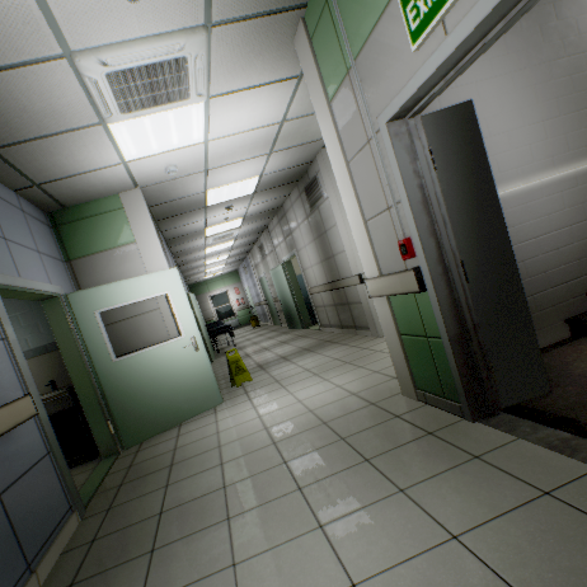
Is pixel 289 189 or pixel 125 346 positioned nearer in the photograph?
pixel 125 346

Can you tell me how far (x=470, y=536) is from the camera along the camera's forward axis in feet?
5.62

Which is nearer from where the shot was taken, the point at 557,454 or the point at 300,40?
the point at 557,454

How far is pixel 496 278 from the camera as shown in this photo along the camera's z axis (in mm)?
2855

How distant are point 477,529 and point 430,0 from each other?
8.10ft

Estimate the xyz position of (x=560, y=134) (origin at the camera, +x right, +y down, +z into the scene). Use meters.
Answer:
(2.50, -1.47, 4.04)

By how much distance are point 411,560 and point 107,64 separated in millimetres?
3659

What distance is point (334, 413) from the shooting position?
3862mm

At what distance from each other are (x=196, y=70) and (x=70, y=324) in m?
3.17

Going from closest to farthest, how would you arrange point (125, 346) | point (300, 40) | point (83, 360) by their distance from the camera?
point (300, 40) → point (83, 360) → point (125, 346)

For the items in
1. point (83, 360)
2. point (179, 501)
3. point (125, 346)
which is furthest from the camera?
point (125, 346)

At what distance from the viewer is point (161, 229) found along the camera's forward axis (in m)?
8.58

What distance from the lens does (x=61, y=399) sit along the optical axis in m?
4.88

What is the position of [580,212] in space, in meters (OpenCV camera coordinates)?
(2.73, -0.75, 4.05)

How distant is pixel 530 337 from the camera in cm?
287

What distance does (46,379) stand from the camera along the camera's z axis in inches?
211

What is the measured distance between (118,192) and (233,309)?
1844cm

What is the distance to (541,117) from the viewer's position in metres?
4.01

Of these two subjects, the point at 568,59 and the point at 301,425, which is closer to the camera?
the point at 301,425

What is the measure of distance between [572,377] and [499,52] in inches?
116

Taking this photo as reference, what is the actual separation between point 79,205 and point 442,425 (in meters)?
5.37

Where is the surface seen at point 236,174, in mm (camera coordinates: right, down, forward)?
(-926, -1882, 6765)

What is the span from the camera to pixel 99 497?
3579 millimetres
